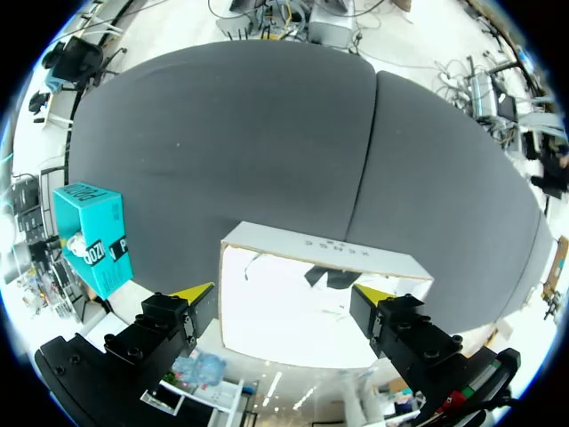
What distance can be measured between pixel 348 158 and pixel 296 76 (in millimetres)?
187

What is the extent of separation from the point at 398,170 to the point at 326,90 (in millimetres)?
204

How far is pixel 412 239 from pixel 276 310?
31.5 cm

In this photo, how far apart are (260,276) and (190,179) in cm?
24.4

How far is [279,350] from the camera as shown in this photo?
0.331 metres

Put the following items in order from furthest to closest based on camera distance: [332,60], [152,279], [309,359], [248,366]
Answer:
1. [248,366]
2. [152,279]
3. [309,359]
4. [332,60]

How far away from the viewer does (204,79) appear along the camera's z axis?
0.292 metres

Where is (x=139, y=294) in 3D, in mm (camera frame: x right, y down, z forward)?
(-529, 278, 487)

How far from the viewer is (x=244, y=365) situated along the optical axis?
63.72 inches

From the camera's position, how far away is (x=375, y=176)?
1.035 ft

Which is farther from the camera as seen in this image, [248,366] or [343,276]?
[248,366]

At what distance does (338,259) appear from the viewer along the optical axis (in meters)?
0.279

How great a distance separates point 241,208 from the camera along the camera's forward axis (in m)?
0.358

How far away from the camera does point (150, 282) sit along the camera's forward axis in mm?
452

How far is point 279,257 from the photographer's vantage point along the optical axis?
0.261 m

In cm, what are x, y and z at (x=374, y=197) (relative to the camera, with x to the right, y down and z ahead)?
(17.0, -4.0, 32.5)

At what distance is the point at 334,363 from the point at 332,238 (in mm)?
303

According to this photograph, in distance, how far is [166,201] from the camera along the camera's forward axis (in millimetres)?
372

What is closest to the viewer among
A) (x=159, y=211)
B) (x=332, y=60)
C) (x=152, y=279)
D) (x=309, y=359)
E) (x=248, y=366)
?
(x=332, y=60)

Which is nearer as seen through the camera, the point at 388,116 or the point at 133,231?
the point at 388,116

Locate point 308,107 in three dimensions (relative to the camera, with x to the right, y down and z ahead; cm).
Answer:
(4.2, -20.1, 29.6)

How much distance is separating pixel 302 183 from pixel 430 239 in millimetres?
321

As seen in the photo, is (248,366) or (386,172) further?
(248,366)
